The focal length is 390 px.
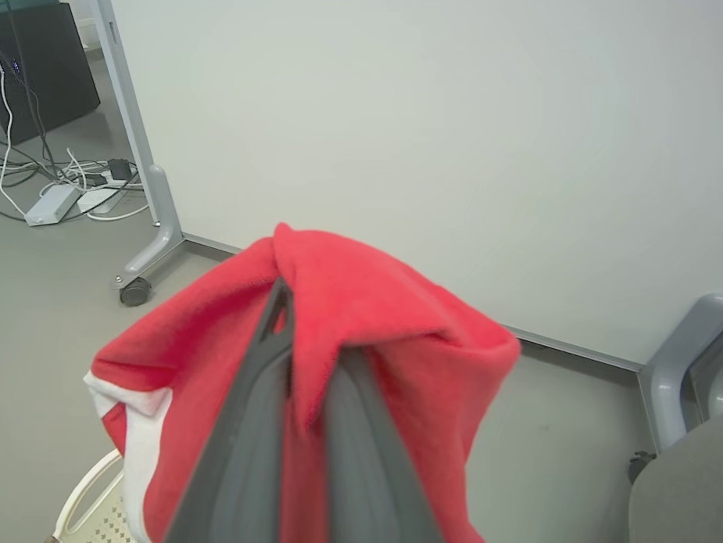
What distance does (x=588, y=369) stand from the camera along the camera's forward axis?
2.413 feet

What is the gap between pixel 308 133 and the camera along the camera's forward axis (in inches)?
22.93

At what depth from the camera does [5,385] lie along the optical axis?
1.913 feet

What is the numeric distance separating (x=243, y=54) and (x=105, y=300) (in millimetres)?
584

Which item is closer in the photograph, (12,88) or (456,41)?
(456,41)

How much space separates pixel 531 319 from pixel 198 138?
654 millimetres

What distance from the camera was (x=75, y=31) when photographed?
1.46 metres

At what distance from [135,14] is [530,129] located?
61.3 centimetres

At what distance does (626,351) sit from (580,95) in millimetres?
409

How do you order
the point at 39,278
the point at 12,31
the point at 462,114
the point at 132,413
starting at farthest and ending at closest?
1. the point at 12,31
2. the point at 39,278
3. the point at 462,114
4. the point at 132,413

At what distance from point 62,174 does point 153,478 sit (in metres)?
1.41

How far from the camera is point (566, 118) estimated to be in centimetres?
47.0

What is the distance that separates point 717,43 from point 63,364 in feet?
3.29

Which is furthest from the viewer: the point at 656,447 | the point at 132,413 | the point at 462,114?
the point at 656,447

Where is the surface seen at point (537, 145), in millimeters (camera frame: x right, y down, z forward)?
(215, -156, 498)

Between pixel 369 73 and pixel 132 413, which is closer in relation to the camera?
pixel 132 413

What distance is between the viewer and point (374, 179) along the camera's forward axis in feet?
1.95

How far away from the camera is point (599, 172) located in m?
0.50

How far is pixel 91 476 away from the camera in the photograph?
0.35 m

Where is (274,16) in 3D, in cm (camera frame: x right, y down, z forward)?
(-11.7, -34.6, 49.3)

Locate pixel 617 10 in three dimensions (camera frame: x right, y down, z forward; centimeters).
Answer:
(25.5, -26.0, 39.6)

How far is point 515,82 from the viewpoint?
1.516 ft

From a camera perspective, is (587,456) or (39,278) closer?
(587,456)
